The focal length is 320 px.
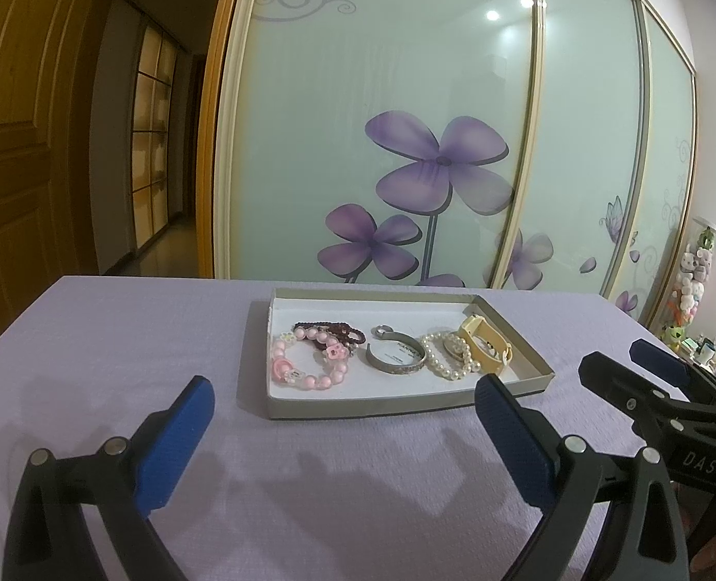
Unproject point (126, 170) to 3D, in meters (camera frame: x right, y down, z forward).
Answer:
(-1.725, -0.914, 1.788)

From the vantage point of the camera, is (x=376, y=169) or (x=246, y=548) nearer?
(x=246, y=548)

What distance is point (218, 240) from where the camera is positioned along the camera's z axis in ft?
2.318

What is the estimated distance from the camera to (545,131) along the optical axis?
0.780 meters

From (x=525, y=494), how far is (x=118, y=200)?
2.508 m

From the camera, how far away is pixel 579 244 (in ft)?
3.423

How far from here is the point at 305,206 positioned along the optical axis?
0.739 metres

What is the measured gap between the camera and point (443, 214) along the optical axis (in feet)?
2.715

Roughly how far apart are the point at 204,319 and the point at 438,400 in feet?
0.894

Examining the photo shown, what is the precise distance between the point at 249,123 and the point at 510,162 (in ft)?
2.330

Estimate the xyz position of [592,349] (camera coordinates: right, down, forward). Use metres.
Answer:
(0.378, 0.094, 0.402)

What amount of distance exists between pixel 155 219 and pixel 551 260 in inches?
124.74

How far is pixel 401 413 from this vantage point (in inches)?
10.22

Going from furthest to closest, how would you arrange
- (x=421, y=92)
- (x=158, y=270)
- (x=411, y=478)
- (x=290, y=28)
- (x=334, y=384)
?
(x=158, y=270)
(x=421, y=92)
(x=290, y=28)
(x=334, y=384)
(x=411, y=478)

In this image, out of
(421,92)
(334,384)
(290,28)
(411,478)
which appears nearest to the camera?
(411,478)

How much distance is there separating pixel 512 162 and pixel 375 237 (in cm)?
47.1

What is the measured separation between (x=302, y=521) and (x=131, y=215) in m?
2.637

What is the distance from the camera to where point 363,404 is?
0.787 feet

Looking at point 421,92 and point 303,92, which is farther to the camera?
point 421,92

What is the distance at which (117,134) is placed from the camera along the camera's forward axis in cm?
150.3

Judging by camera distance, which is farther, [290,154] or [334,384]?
[290,154]

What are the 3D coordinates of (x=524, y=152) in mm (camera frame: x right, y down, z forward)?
(494, -405, 781)

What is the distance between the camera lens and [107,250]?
5.410 feet
